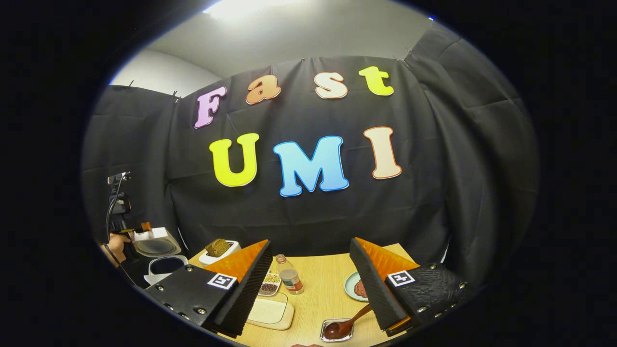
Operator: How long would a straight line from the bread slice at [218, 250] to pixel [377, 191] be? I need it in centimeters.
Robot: about 75.7 centimetres
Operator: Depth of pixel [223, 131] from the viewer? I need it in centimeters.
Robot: about 76.7 centimetres
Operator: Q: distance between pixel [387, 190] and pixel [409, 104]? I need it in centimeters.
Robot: about 59.7 centimetres
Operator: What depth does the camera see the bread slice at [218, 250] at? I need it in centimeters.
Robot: about 44.7 centimetres
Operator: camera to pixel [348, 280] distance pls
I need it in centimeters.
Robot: about 41.6 centimetres
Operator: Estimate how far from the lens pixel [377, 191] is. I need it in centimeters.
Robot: about 70.1 centimetres
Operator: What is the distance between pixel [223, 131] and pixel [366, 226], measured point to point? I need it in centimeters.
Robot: about 97.4 centimetres
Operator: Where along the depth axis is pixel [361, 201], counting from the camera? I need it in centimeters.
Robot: about 71.2 centimetres
